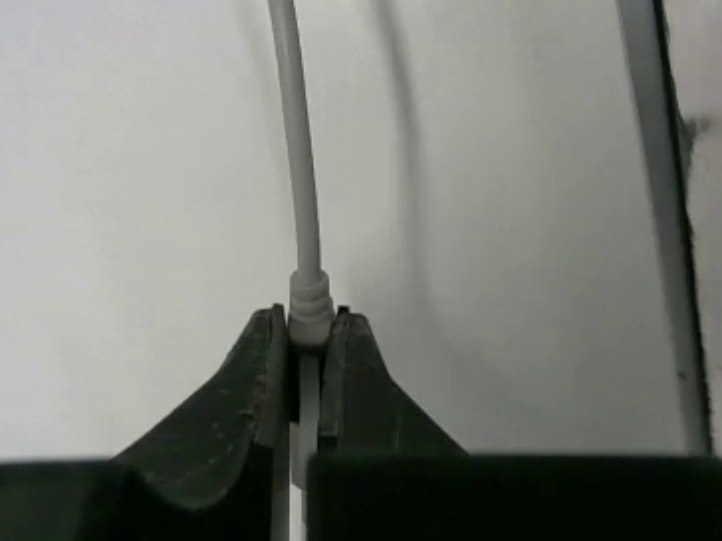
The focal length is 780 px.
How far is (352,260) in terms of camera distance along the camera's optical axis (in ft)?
0.66

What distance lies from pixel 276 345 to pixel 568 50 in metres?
0.10

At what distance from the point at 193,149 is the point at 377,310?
0.207 ft

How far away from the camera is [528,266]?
19.3cm

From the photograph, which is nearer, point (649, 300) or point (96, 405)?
point (649, 300)

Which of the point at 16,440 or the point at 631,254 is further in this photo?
the point at 16,440

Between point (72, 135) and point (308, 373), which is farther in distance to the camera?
point (72, 135)

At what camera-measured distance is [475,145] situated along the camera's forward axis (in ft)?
0.61

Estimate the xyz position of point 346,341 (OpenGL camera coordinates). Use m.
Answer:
(-0.002, -0.011, -0.124)

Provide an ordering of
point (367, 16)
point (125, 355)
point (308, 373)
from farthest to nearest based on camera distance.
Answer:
point (125, 355) > point (367, 16) > point (308, 373)

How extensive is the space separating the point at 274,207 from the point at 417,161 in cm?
3.9

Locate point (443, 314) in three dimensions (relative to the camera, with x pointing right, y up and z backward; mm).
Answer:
(21, -11, -201)

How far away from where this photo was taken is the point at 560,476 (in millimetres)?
35

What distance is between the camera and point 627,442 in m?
0.20

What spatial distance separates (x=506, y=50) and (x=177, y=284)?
4.15 inches

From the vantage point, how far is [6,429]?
0.24 m

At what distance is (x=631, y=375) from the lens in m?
0.20

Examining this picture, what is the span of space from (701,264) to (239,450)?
138mm

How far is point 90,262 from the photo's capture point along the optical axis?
0.21m

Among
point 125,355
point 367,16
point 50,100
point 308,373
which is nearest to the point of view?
point 308,373

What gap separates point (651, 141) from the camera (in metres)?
0.18

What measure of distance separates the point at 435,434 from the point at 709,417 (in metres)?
0.14

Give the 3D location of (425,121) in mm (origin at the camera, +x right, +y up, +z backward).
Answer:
(15, 36, -185)
